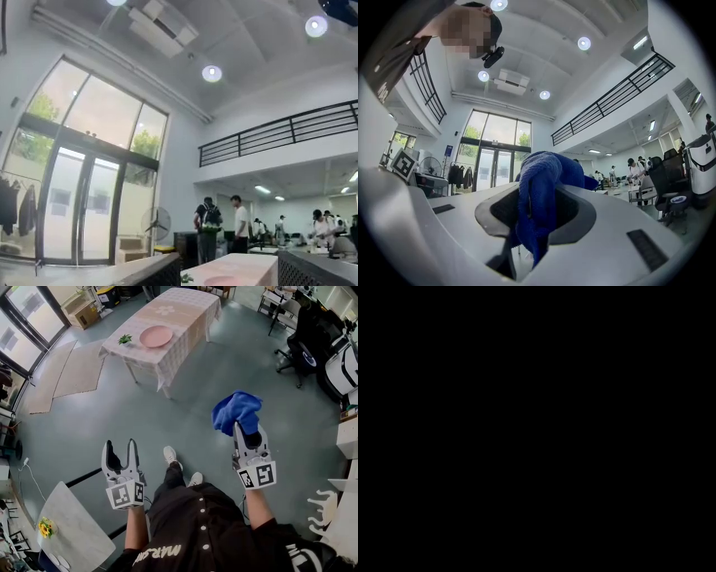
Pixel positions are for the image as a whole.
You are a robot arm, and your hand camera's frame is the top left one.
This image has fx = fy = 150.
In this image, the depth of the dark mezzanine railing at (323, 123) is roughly 239 cm.
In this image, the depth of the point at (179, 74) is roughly 530 cm.
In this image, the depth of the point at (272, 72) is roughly 411 cm.
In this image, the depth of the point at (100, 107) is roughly 400 cm.
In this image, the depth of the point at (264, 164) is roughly 301 cm.
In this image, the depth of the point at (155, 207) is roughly 353 cm.
